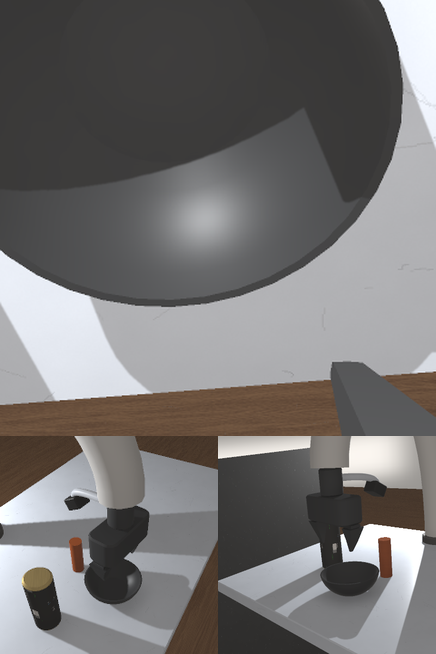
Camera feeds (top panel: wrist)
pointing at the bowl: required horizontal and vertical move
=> 0.9 cm right / 1.6 cm up
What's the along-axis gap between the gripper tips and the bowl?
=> 9.8 cm
